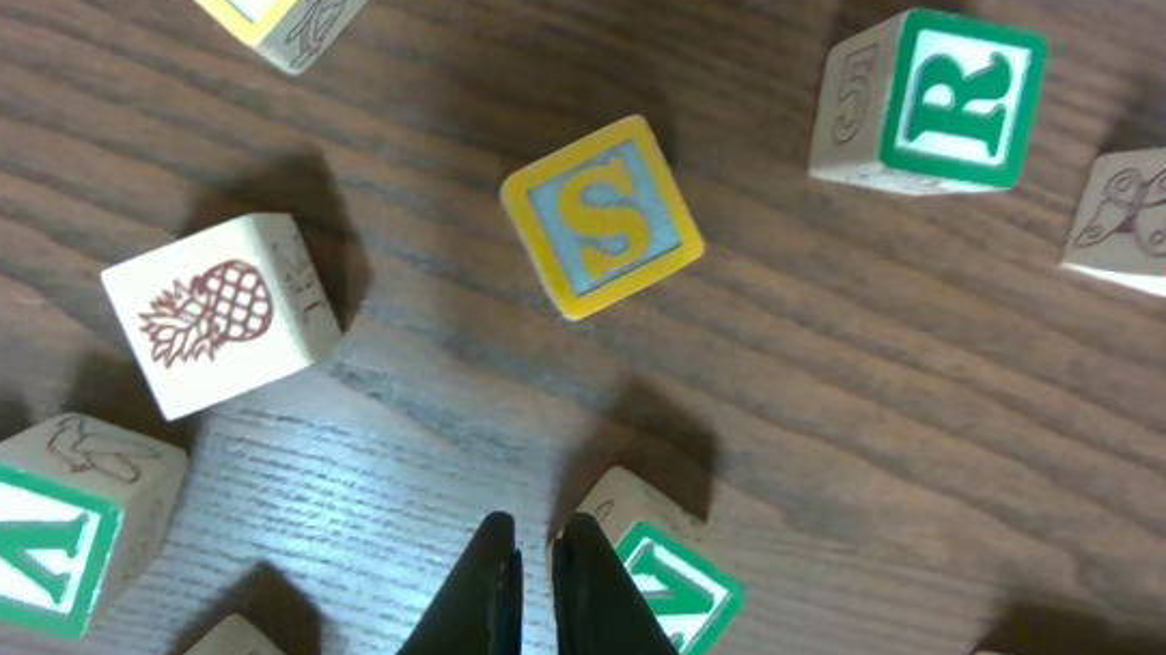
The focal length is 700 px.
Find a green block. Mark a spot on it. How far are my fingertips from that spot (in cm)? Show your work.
Where the fingertips would meet: pixel (526, 554), depth ≈ 9.5 cm
Green block: pixel (692, 595), depth ≈ 14.1 cm
Ahead = object depth - fingertip depth = 14.1 - 9.5 = 4.6 cm
Right of the fingertips ≈ 3.3 cm
Down from the fingertips ≈ 2.5 cm
Straight-line distance = sqrt(ahead^2 + right^2 + down^2) = sqrt(4.6^2 + 3.3^2 + 2.5^2) = 6.2 cm
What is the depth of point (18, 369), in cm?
15.7
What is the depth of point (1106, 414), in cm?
17.5
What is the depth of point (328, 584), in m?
0.168
